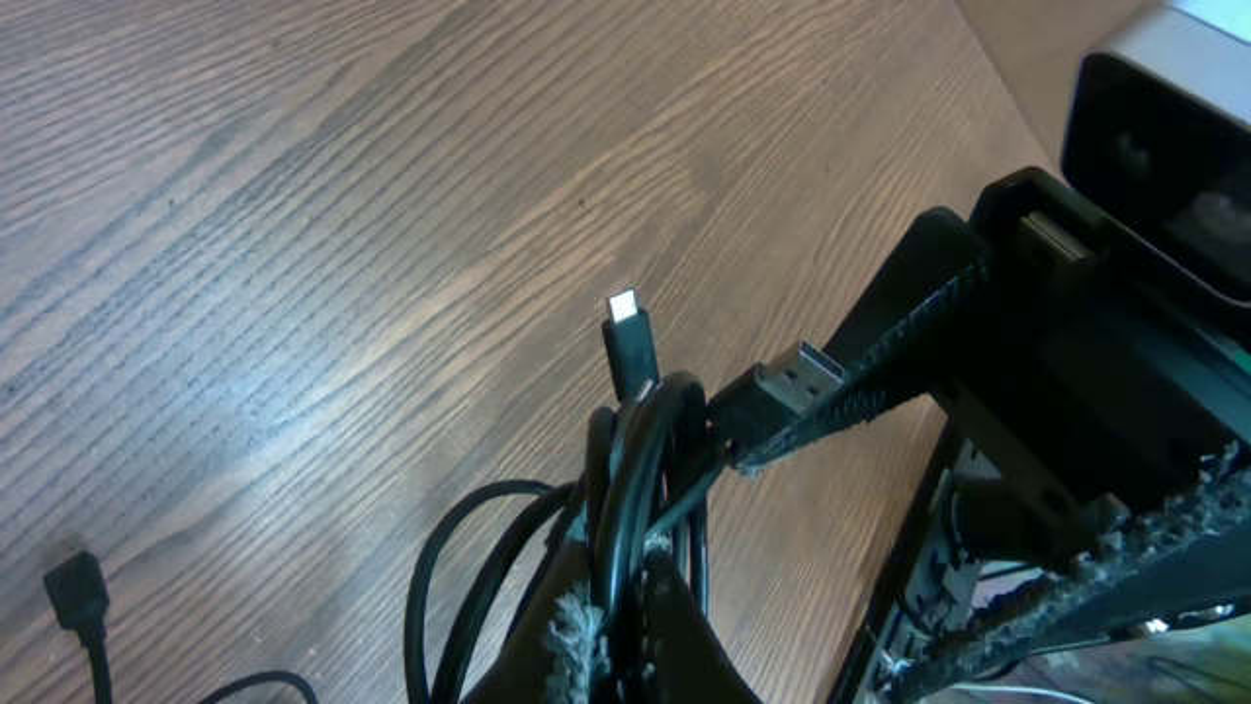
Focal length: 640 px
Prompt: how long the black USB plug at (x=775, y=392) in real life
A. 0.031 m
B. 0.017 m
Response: A.

